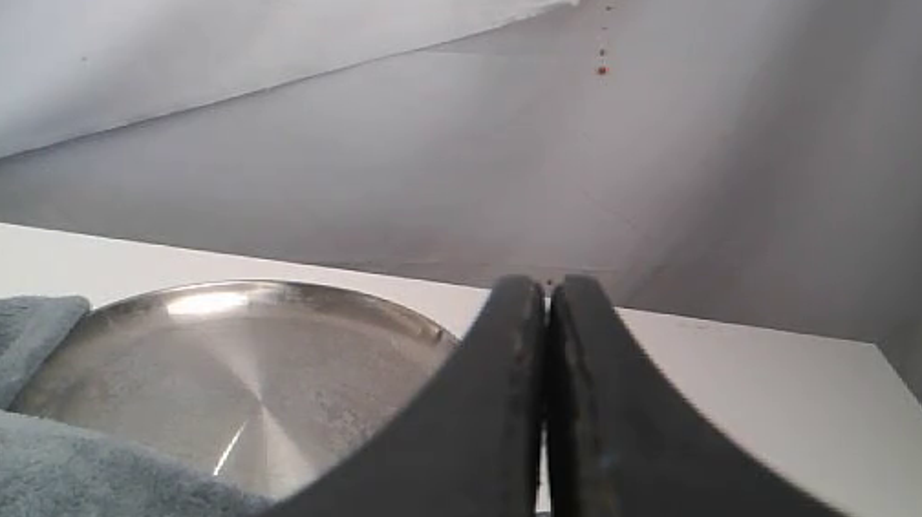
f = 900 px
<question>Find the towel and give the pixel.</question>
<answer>(41, 505)</answer>
